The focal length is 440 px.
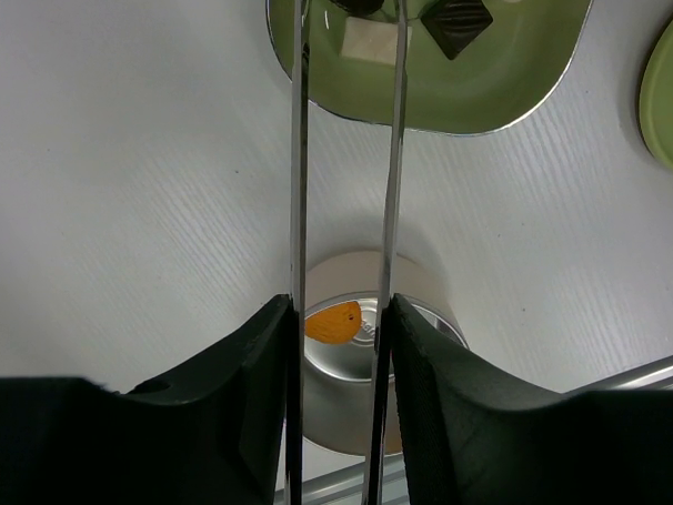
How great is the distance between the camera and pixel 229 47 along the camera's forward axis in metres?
0.230

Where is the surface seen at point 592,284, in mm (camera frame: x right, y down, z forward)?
(171, 21, 288)

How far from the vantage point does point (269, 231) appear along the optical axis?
0.275 meters

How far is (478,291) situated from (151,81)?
23.8 cm

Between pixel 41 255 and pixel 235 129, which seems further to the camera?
pixel 41 255

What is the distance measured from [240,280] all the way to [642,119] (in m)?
0.255

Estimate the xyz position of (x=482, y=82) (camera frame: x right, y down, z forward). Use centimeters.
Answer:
(7.7, -9.0, 22.7)

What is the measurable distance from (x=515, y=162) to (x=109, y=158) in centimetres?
24.1

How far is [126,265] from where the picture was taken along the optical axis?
287 mm

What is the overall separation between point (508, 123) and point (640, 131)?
0.096m

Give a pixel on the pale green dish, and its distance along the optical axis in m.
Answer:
(496, 82), 0.224 m

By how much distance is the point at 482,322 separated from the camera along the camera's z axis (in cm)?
30.2

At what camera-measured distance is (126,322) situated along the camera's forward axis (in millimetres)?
306

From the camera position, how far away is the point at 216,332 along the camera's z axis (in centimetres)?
30.8

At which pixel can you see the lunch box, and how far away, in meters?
(335, 371), 0.312 meters

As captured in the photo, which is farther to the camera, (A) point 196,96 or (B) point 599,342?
(B) point 599,342

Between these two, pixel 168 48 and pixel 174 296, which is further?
pixel 174 296

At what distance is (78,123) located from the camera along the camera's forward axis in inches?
9.76

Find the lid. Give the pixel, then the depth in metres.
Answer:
(665, 105), 0.231 metres

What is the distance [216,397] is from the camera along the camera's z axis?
0.211 ft
